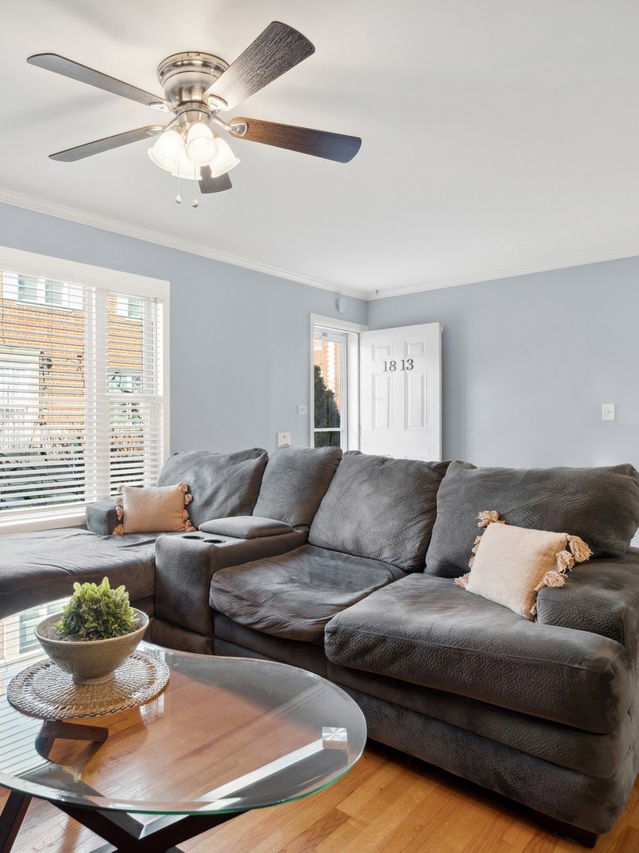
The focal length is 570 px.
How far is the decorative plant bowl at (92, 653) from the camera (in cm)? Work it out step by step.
Endpoints: (35, 631), (149, 622)
Real size ≈ 27.6 cm
Apparent size = √((149 - 35)² + (631 - 622)²) = 114 px
Distance = focal length · real size / apparent size = 570 · 27.6 / 114 = 138.0 cm
